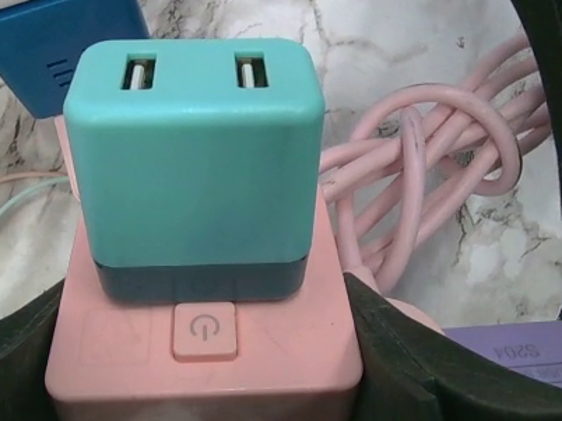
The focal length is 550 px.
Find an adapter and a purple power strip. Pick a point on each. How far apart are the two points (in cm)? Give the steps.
Adapter: at (196, 133), depth ≈ 8.2 cm
Purple power strip: at (559, 353), depth ≈ 16.7 cm
Gap across the image ≈ 11.8 cm
Depth gap = 16.7 - 8.2 = 8.5 cm
Distance = √(gap across the image² + depth gap²) = √(11.8² + 8.5²) = 14.5 cm
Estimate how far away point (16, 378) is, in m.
0.090
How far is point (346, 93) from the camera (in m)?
0.304
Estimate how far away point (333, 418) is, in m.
0.103
